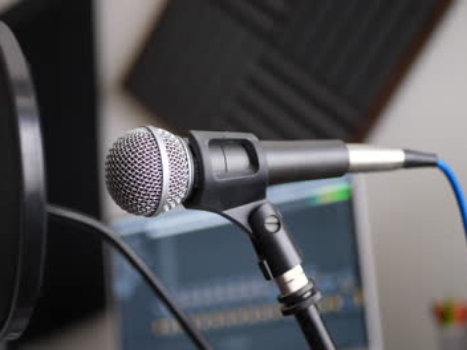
Would the microphone near x=230, y=161 go between two walls 8 centimeters apart?
Yes.
Which has more distance from the camera: the pop filter frame near x=19, y=192 or the microphone near x=230, y=161?
Looks like the microphone.
What distance is there between the silver mesh ball near x=149, y=171 and the pop filter frame near x=19, y=192?
I get 12.2 centimeters.
Determine whether the silver mesh ball near x=149, y=171 is narrower than 3 centimeters.
No.
